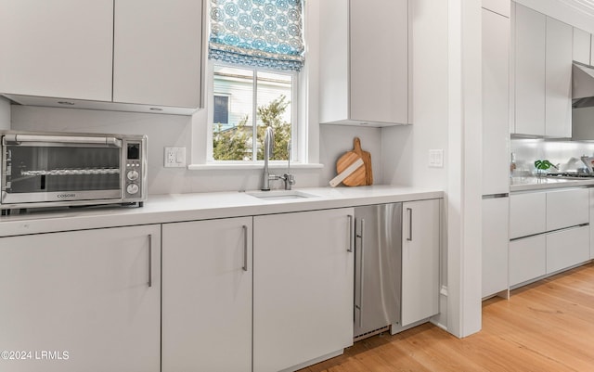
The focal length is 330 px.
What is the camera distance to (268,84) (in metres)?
2.41

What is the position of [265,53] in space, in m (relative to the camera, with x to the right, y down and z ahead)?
(-0.22, -0.92, 2.27)

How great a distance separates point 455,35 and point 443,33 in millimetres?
134

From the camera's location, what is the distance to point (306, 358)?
1.67 meters

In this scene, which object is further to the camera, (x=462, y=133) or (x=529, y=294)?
(x=529, y=294)

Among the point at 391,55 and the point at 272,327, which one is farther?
the point at 391,55

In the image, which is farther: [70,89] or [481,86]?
[481,86]

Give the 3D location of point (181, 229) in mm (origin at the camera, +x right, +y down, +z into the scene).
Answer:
(-474, 179, 1343)

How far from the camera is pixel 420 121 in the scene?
2309mm

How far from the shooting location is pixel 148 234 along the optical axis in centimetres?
128

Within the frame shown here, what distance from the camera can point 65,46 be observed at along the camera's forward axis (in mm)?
1375

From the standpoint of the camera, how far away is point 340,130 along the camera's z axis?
8.39 feet

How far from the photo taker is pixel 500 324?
2.21 m

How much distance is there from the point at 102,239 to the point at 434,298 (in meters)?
1.94

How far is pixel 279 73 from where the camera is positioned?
2.43m

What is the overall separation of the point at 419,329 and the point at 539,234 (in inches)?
62.0

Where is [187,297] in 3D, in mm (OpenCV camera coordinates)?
(-455, 464, 1366)

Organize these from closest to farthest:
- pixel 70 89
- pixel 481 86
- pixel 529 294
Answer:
pixel 70 89 < pixel 481 86 < pixel 529 294

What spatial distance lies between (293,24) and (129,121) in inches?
52.5

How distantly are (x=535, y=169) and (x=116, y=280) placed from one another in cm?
424

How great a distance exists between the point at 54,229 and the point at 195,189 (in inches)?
36.5

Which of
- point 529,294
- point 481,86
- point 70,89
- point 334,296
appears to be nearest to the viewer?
point 70,89

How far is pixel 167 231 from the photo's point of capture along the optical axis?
1317 mm
